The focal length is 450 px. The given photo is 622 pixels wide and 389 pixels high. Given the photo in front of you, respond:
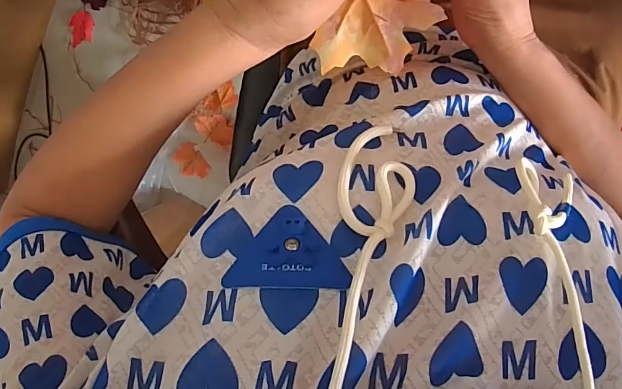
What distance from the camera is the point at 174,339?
0.189 metres

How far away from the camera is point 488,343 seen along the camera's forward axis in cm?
18.0

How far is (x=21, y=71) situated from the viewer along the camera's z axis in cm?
105.7

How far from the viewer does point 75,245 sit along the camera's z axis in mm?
265

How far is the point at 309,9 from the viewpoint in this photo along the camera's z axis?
0.239m

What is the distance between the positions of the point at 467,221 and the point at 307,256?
8.3cm

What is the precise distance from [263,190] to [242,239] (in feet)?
0.098

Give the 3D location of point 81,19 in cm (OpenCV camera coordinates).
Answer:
(-62.8, -46.5, 102.6)

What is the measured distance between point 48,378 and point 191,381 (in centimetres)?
8.0

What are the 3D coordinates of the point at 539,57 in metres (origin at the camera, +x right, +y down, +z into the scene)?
(0.158, -0.092, 0.268)

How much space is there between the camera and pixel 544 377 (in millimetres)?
165

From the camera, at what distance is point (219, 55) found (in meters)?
0.255

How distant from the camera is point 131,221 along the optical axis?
1.161ft

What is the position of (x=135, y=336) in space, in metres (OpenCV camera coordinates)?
(-0.077, 0.063, 0.179)

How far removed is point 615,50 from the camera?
1.318 ft

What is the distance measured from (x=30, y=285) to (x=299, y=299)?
6.25 inches

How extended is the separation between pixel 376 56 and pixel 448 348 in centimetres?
19.6
